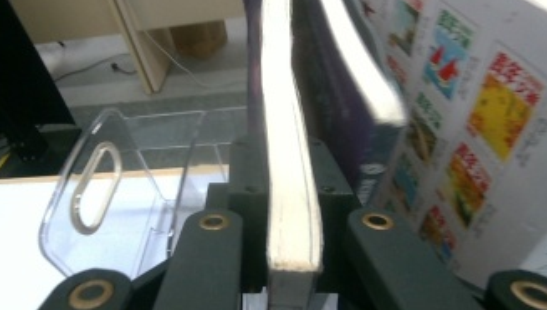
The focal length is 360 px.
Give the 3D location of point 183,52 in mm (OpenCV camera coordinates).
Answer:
(-491, -554, 1916)

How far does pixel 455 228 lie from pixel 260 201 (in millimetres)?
104

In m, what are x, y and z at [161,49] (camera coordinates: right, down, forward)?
(-0.554, -0.520, 1.733)

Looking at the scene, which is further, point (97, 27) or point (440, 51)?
point (97, 27)

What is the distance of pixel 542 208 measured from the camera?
0.342 ft

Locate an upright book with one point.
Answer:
(288, 94)

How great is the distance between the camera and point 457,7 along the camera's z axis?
0.127m

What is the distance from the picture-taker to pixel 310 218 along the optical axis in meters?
0.073

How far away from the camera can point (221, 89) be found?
1.686 m

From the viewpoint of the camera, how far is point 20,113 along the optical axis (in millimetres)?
1329

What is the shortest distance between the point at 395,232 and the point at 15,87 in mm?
1550

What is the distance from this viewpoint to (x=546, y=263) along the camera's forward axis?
4.51 inches

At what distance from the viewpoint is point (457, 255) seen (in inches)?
5.88

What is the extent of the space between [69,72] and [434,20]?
2256 mm

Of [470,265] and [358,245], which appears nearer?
[358,245]

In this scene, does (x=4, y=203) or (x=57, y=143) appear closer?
(x=4, y=203)

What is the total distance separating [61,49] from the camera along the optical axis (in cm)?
219.3

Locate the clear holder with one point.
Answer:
[101, 188]

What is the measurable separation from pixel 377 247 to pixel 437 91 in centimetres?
10.4
